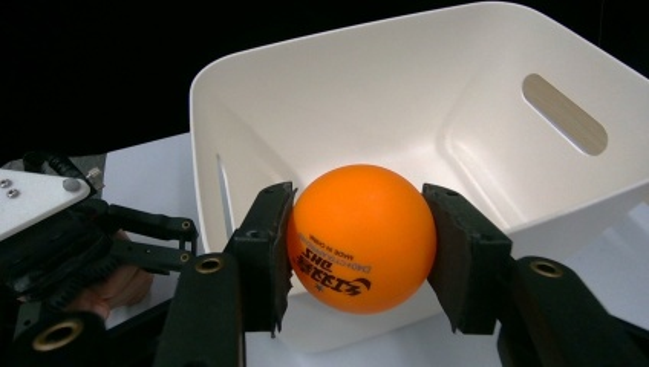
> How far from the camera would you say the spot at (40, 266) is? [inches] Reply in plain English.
The spot at (40, 266) lies at roughly 7.2 in from the camera.
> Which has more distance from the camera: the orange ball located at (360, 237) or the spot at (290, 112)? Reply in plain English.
Between the spot at (290, 112) and the orange ball located at (360, 237), the object deeper in the scene is the spot at (290, 112).
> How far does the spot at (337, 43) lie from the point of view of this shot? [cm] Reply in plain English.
The camera sees the spot at (337, 43) at a depth of 25.1 cm.
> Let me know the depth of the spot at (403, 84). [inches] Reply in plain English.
The distance from the camera to the spot at (403, 84) is 11.8 in.
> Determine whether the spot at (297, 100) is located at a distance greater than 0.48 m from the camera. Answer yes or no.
No.
